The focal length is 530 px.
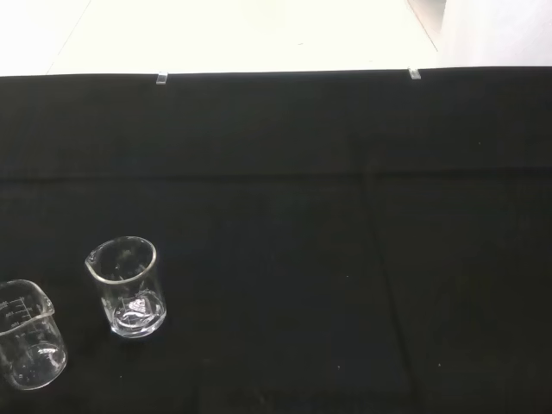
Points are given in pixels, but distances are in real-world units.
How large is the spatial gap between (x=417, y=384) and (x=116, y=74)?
0.816 metres

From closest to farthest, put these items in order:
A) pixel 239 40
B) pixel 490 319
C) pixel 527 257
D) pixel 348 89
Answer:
1. pixel 490 319
2. pixel 527 257
3. pixel 348 89
4. pixel 239 40

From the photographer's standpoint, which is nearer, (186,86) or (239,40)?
(186,86)

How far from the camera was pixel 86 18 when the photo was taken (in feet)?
7.843

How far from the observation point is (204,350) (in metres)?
0.576

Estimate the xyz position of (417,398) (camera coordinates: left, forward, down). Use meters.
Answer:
(-0.140, 0.538, 0.193)

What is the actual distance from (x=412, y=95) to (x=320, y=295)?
0.528 metres

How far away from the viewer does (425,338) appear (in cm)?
59.2

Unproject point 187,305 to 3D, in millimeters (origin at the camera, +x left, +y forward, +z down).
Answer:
(107, 622, 116)

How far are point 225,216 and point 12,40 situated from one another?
5.782ft

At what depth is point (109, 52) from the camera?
214.4 cm

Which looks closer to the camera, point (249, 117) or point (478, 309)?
point (478, 309)

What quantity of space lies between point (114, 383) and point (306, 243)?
0.290m

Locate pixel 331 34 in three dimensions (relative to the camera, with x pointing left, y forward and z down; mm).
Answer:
(-234, 2326, -764)

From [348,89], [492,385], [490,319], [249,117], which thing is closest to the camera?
[492,385]

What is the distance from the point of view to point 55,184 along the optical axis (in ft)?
2.583

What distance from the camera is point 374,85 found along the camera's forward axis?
3.370 feet

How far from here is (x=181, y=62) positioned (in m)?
2.091

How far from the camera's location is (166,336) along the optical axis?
0.589 m

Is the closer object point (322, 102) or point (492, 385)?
point (492, 385)

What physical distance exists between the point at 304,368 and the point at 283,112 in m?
0.521

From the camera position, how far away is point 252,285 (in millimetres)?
645

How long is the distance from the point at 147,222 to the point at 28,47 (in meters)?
1.692
